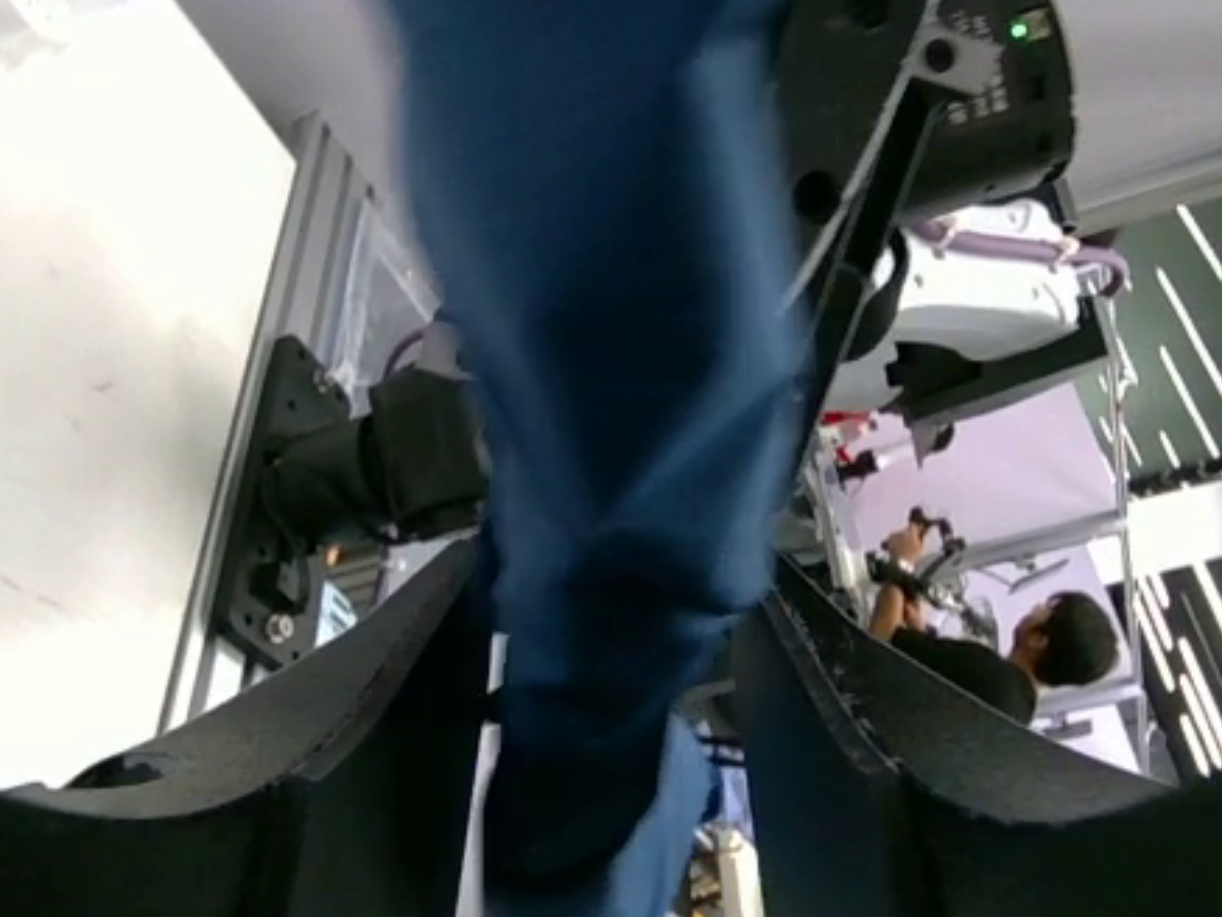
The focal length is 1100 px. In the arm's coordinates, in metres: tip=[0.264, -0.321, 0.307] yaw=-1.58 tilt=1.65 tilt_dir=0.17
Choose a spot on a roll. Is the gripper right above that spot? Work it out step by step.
Roll: pixel (583, 303)
Going straight down, the gripper lands: left of the image
Offset right in the image: about -0.066 m, after correcting for the viewing angle (in raw pixels, the point is right of the landing spot)
Offset up in the image: about -0.047 m
Image right, in the arm's axes = (cos(yaw), sin(yaw)) = (cos(-1.58), sin(-1.58)) = (-0.009, -1.000)
Image up, in the arm's axes = (-sin(yaw), cos(yaw)) = (1.000, -0.009)
Move = offset right * image right + offset up * image up = -0.066 * (-0.009, -1.000) + (-0.047) * (1.000, -0.009) = (-0.046, 0.066) m
New position = tip + move = (0.264, -0.321) + (-0.046, 0.066) = (0.218, -0.255) m
Distance to move = sqrt((-0.046)^2 + 0.066^2) = 0.080 m
Lined up (within 0.02 m)? 0.080 >= 0.02, so no
